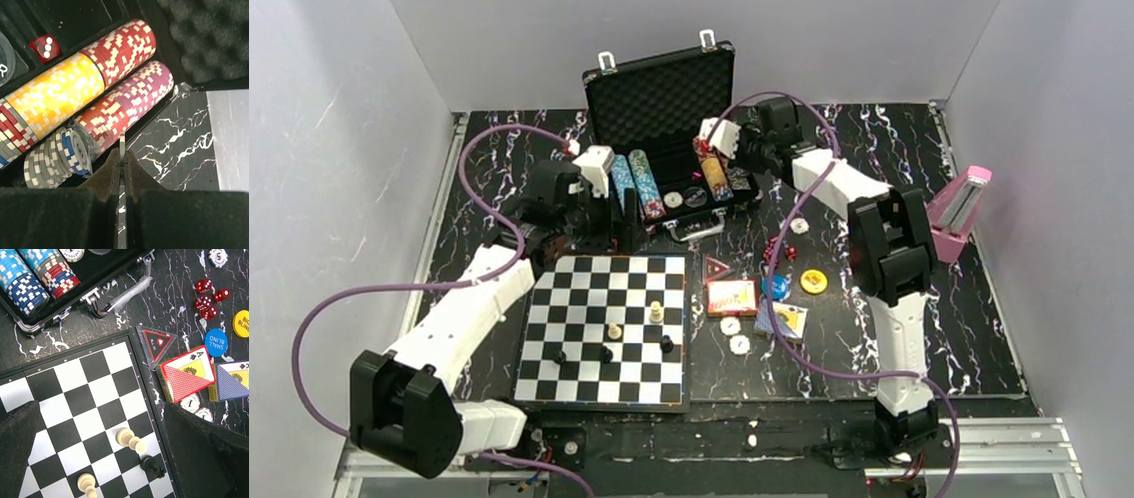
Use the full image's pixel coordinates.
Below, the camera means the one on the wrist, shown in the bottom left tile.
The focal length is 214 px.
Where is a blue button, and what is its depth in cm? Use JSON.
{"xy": [216, 342], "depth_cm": 37.3}
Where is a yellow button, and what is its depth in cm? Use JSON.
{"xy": [243, 323], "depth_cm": 39.1}
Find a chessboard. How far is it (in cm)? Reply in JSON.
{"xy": [81, 396], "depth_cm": 28.7}
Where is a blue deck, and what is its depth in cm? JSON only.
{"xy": [235, 379], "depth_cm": 36.8}
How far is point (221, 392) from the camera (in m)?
0.359
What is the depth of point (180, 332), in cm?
35.6
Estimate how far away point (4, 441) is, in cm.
9.8
